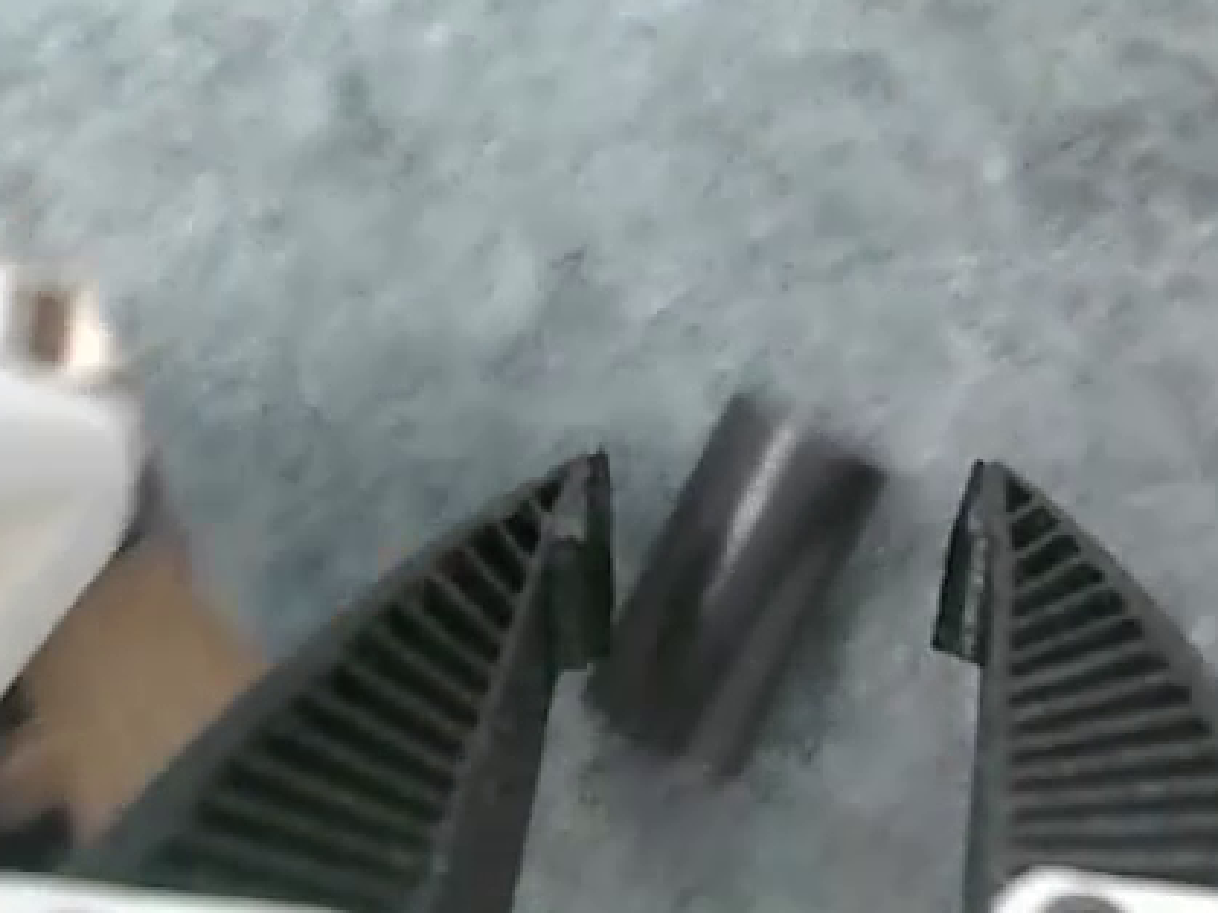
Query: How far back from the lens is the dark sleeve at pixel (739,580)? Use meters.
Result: About 0.130 meters
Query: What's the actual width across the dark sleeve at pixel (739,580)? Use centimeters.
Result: About 1.7 centimeters
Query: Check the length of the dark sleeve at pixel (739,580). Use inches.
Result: About 1.4 inches
